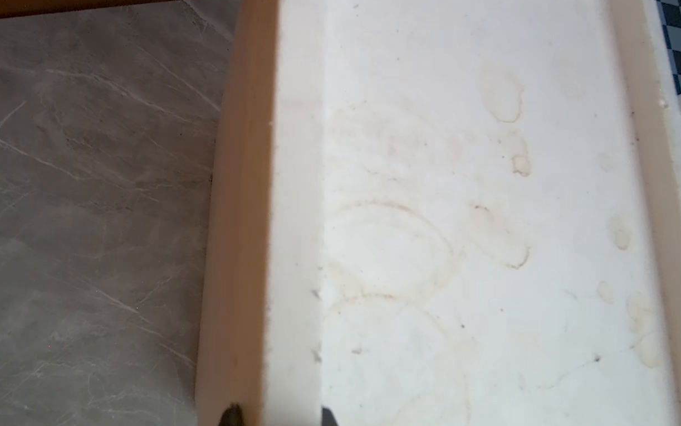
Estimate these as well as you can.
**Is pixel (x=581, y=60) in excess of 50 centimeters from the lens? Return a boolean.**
false

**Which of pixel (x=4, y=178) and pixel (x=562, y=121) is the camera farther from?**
pixel (x=4, y=178)

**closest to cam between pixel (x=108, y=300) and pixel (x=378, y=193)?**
pixel (x=378, y=193)

